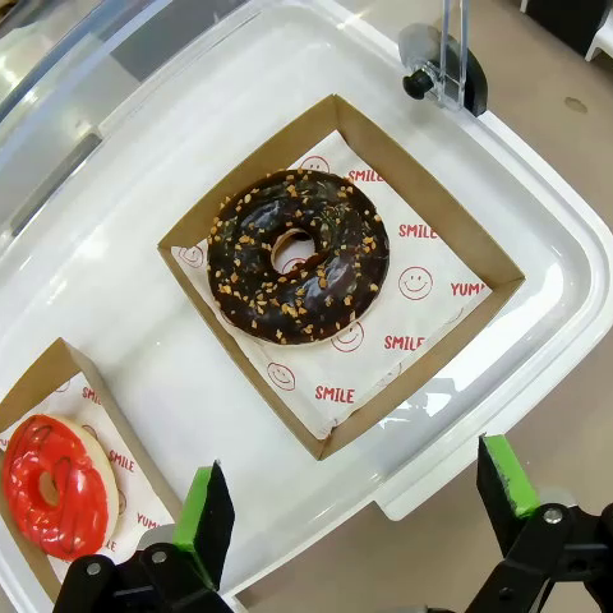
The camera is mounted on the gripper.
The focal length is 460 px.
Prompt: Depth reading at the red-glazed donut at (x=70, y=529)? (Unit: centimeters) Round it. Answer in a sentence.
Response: It's about 22 cm away.

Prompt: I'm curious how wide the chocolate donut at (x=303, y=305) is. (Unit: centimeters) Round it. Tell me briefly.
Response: Something like 9 cm.

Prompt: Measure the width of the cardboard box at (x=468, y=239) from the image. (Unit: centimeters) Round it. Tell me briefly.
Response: Around 14 cm, I'd say.

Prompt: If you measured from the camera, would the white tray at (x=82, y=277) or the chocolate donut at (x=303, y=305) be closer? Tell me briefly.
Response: Looks like the chocolate donut.

